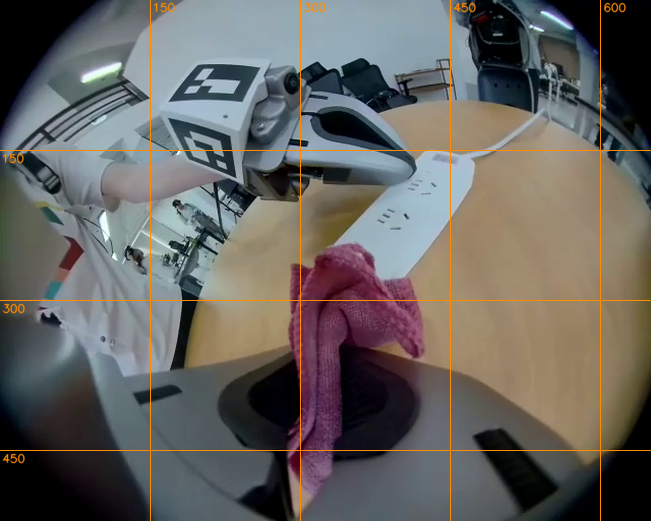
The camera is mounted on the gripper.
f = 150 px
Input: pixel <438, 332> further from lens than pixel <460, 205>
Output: No
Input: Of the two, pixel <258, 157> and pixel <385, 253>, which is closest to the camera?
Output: Pixel <258, 157>
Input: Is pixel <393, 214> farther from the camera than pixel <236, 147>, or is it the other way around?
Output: Pixel <393, 214>
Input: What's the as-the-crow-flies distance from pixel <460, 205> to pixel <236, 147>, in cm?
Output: ~18.9cm
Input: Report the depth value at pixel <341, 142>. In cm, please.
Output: ~10.2cm
